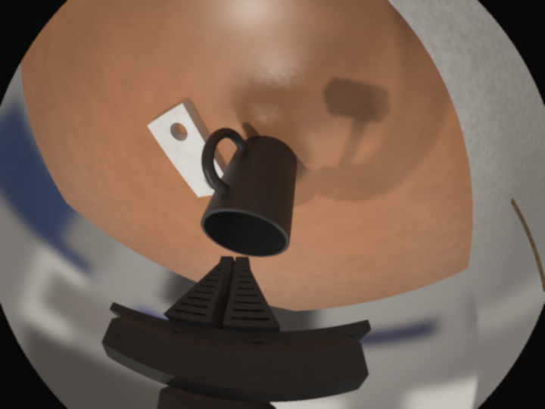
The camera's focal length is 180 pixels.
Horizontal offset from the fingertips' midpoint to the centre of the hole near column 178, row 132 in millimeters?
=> 106 millimetres
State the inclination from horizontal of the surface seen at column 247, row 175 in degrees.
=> 90°
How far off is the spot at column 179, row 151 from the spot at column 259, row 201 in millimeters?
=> 142 millimetres
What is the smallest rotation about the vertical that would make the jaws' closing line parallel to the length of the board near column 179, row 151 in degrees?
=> 72°
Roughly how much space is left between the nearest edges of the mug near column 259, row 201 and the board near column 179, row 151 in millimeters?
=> 12 millimetres
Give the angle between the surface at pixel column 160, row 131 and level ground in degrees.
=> 0°
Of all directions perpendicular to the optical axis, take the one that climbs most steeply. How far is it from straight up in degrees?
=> 40°
